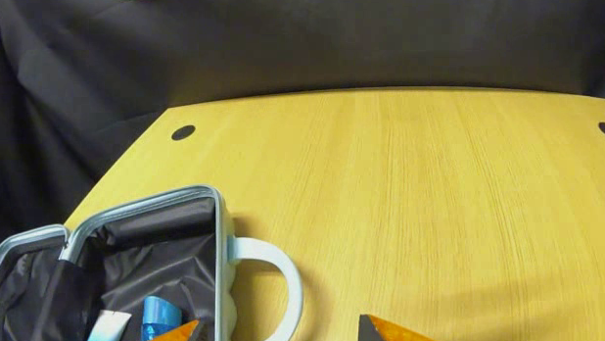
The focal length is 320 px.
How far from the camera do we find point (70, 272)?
0.285m

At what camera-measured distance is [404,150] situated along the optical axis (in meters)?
0.476

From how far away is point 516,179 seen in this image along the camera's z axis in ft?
1.247

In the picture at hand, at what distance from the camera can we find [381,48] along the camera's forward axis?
54.8cm

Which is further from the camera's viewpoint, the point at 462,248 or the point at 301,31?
the point at 301,31

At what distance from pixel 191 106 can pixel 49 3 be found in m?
0.550

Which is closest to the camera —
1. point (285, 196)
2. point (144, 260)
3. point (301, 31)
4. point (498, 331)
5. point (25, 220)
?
point (498, 331)

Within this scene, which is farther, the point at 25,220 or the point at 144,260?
the point at 25,220

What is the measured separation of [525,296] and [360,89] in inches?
21.99

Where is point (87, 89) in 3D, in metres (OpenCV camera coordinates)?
(-0.581, -0.269, 0.696)

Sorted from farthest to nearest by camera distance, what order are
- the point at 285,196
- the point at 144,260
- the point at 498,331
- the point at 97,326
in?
the point at 285,196 → the point at 144,260 → the point at 97,326 → the point at 498,331

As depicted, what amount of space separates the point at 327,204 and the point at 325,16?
0.386m

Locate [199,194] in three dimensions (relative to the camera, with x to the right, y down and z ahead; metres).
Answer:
(-0.121, 0.031, 0.356)

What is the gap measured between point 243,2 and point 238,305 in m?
0.566

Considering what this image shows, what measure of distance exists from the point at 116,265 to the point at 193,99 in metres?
0.485

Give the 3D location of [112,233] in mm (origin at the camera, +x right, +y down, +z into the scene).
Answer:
(-261, 95, 368)

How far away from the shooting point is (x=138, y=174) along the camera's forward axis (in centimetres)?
57.2

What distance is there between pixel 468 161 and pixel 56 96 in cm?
105.6

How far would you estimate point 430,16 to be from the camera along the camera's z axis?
47.7 cm

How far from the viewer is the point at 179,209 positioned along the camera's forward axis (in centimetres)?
36.1

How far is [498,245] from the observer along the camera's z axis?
30.7cm

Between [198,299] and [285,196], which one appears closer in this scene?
[198,299]

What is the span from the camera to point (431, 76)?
572mm
